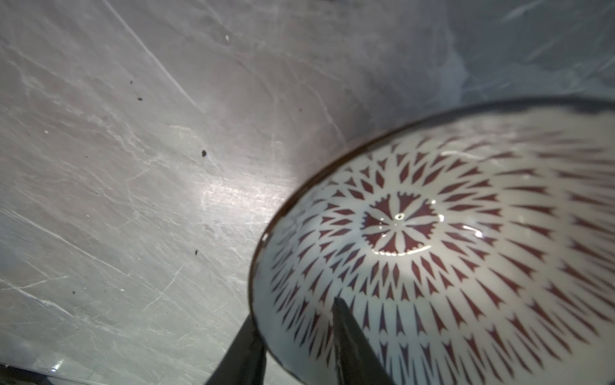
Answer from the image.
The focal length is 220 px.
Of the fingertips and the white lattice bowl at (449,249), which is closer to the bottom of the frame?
The fingertips
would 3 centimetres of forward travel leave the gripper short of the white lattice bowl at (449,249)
No
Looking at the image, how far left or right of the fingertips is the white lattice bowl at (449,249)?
Right 7.1 centimetres
